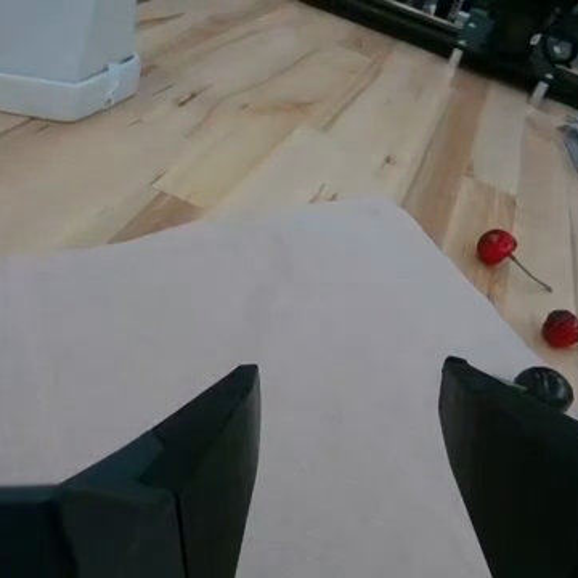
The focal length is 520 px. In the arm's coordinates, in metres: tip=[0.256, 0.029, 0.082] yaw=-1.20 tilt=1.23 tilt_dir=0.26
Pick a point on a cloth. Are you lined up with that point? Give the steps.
Cloth: at (101, 336)
Spot straight below the gripper: (251, 562)
Offset right in the image ≈ -0.070 m
Offset up in the image ≈ 0.083 m
Image right, in the arm's axes = (cos(yaw), sin(yaw)) = (cos(-1.20), sin(-1.20)) = (0.362, -0.932)
Image up, in the arm's axes = (-sin(yaw), cos(yaw)) = (0.932, 0.362)
Move = offset right × image right + offset up × image up = -0.070 × (0.362, -0.932) + 0.083 × (0.932, 0.362) = (0.052, 0.095) m
Goal = tip + move = (0.256, 0.029) + (0.052, 0.095) = (0.308, 0.124) m
Distance to move = √(0.052² + 0.095²) = 0.108 m
Lined up (within 0.02 m)? 0.108 ≥ 0.02, so no
